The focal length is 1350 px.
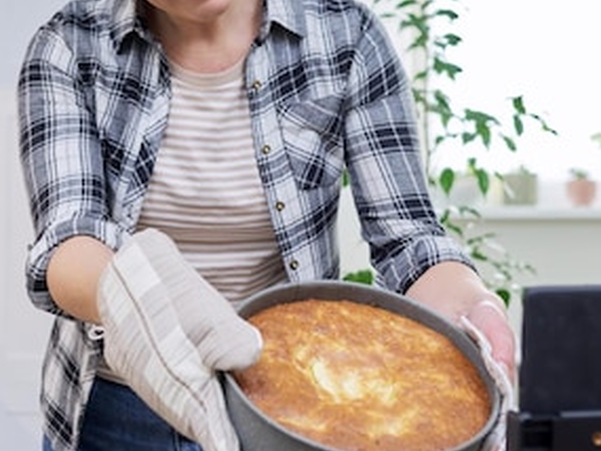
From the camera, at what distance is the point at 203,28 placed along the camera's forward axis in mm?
1506

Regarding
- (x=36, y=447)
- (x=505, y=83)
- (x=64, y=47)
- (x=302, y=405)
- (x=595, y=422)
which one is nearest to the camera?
(x=595, y=422)

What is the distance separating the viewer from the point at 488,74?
5.46 m

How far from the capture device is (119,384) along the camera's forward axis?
1.49 metres

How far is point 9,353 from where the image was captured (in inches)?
120

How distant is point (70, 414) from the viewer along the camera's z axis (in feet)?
4.87

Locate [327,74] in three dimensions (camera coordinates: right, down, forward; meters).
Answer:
(0.03, -0.17, 1.49)

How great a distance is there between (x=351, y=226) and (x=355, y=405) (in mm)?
2421

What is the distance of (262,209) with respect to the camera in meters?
1.48

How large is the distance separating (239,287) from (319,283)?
0.46m

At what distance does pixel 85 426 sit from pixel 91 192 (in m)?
0.29

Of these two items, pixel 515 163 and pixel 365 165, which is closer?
pixel 365 165

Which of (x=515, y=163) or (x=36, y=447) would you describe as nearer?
(x=36, y=447)

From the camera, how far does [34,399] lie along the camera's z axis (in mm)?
3018

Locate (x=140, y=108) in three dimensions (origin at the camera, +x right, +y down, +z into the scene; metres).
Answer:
(-0.17, -0.13, 1.45)

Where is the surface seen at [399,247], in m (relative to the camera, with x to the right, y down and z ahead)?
(0.10, 0.02, 1.42)

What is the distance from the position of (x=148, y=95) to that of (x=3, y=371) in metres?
1.73

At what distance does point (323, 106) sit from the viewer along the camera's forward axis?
1480mm

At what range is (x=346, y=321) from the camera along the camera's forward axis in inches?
40.4

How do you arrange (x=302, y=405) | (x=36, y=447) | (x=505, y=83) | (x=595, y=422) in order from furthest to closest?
(x=505, y=83) > (x=36, y=447) > (x=302, y=405) > (x=595, y=422)

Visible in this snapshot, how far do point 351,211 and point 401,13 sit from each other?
1396mm

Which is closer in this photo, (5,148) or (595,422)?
(595,422)

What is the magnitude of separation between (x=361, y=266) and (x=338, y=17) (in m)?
2.12
